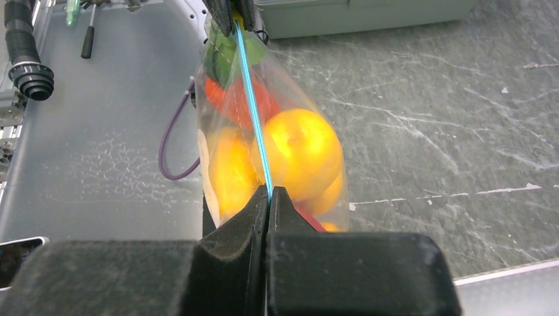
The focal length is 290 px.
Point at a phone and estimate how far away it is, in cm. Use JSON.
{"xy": [16, 249], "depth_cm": 47.8}
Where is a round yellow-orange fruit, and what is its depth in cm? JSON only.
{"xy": [301, 141], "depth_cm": 21.9}
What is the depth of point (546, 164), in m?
0.46
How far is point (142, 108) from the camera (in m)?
0.56
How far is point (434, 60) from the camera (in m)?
0.55
